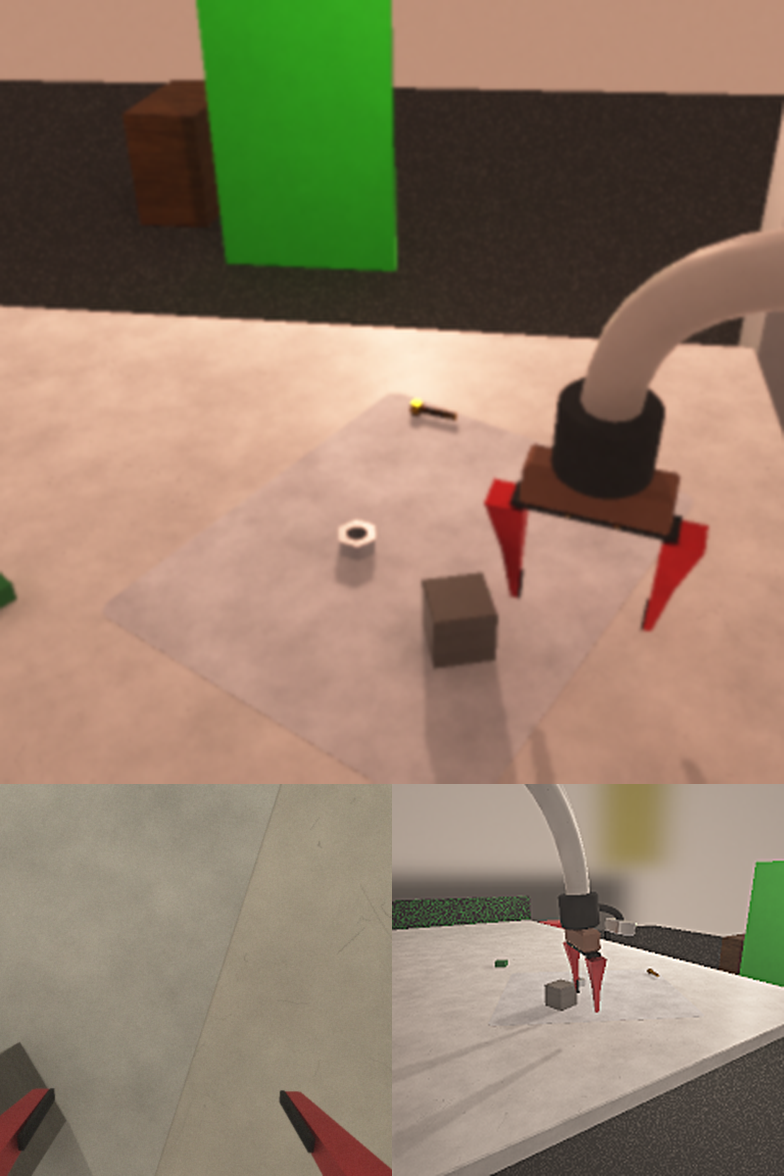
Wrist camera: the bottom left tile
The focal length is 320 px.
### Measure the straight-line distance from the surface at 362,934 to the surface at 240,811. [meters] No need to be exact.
0.09 m

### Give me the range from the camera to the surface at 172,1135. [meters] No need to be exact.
0.18 m

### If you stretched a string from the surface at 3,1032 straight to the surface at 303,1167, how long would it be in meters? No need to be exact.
0.18 m

